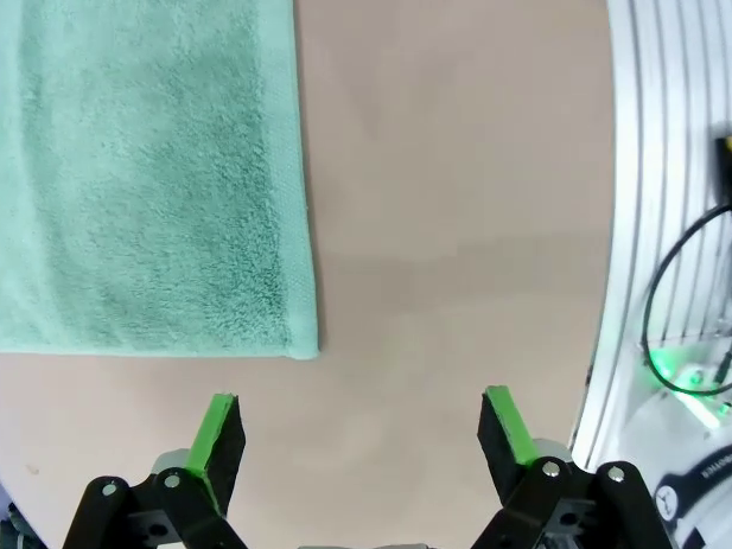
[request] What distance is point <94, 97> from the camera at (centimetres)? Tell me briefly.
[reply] Approximately 19.6 centimeters.
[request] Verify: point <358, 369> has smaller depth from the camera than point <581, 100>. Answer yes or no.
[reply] No
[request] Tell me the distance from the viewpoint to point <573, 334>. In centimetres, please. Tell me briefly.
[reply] Maybe 23.2 centimeters.
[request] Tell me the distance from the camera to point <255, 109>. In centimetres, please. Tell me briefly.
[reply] Maybe 19.8 centimeters.
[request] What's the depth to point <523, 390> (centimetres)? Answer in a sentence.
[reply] That's 24.5 centimeters.
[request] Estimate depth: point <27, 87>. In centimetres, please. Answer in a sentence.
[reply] The camera is 19.1 centimeters from point <27, 87>.
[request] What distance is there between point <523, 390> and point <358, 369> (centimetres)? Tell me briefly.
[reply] approx 10.2 centimeters
